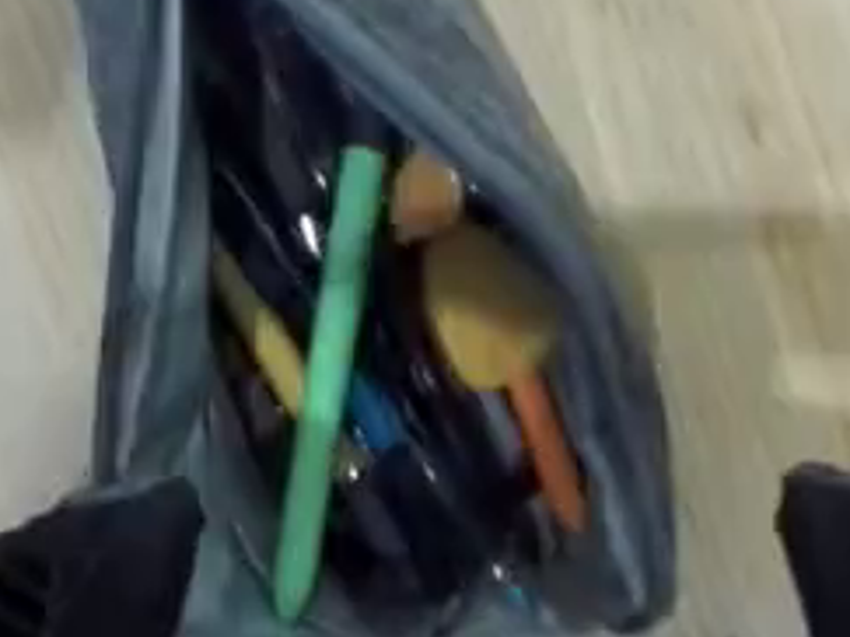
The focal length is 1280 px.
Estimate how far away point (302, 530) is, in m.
0.30
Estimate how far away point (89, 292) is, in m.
0.34
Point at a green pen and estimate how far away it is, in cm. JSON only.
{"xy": [362, 183], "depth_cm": 29.1}
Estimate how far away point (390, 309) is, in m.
0.31
